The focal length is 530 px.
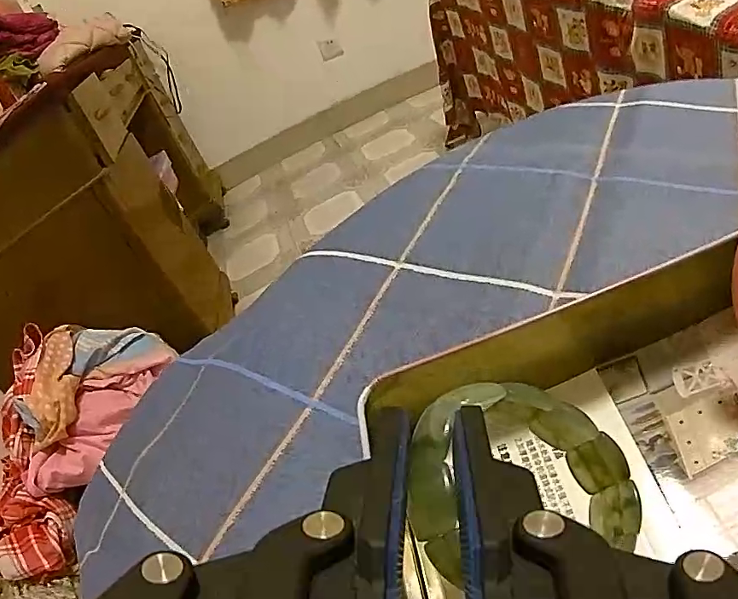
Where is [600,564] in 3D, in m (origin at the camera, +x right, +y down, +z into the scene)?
(0.032, 0.038, 0.063)

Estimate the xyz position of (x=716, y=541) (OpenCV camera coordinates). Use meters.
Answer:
(0.109, 0.080, 0.129)

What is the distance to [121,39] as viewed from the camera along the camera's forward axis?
49.23 inches

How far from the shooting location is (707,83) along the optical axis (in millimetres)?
305

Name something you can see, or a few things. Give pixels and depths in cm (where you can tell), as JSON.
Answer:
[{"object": "blue checked cloth", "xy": [506, 228], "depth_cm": 27.9}, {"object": "green bangle", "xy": [531, 467]}, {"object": "open tin", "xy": [591, 313], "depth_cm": 17.4}]

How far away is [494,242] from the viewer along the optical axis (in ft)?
0.90

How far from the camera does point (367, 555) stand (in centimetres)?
7.2

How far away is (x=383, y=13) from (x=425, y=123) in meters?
0.55

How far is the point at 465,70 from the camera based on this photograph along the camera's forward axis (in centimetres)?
130.0

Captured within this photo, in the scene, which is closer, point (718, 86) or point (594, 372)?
point (594, 372)

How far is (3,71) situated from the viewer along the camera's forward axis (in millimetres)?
963

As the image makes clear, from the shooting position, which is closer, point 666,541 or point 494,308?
point 666,541

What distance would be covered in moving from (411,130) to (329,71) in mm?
475

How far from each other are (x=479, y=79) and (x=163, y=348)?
3.302 ft

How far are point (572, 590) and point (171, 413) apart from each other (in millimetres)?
262

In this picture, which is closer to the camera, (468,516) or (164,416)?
(468,516)

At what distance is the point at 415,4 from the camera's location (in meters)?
1.97

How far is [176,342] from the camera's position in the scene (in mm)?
1156
